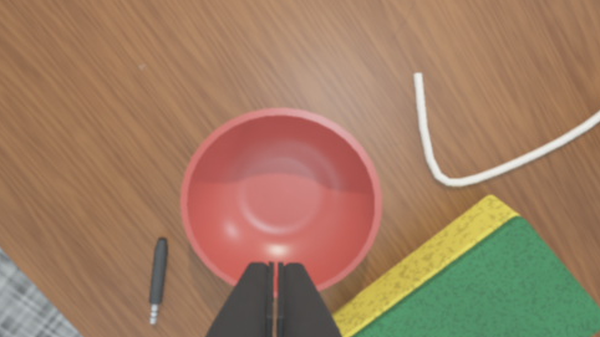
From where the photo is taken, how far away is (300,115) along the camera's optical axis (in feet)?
0.627

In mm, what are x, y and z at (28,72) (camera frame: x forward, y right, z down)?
(213, -133, -47)

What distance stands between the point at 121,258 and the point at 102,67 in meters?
0.102

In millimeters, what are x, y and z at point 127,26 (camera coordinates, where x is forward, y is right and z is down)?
(208, -81, -67)

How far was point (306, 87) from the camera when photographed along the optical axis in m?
0.217

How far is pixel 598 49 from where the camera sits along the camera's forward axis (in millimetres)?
214

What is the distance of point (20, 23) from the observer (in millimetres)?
207

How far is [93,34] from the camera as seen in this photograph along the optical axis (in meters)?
0.209

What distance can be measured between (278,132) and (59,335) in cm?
18.1

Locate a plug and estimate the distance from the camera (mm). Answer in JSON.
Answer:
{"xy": [158, 276], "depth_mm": 235}

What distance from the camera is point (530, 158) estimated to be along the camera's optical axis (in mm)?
224

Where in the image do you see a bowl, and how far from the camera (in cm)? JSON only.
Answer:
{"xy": [281, 197], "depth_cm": 22.7}

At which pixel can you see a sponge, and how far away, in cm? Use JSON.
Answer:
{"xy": [467, 313], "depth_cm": 21.1}

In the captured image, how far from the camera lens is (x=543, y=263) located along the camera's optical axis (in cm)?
20.4

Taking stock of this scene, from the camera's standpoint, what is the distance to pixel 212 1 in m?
0.206
